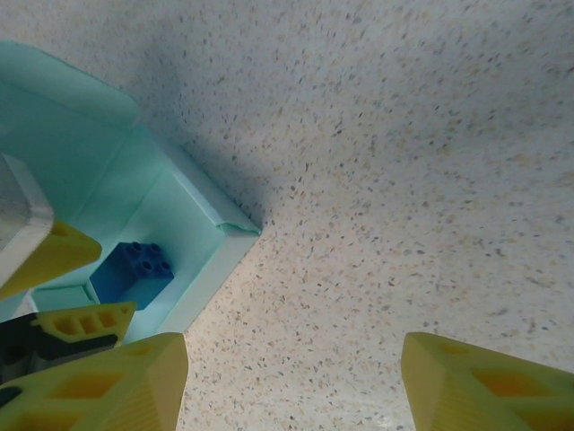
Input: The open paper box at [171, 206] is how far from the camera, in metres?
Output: 0.260 m
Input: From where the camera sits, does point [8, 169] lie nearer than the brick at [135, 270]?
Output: yes
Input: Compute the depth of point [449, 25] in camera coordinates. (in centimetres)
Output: 18.6 cm
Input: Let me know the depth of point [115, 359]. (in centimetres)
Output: 7.5 cm
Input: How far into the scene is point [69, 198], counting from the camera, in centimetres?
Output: 22.7 cm
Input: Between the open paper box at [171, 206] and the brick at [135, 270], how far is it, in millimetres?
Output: 56 mm
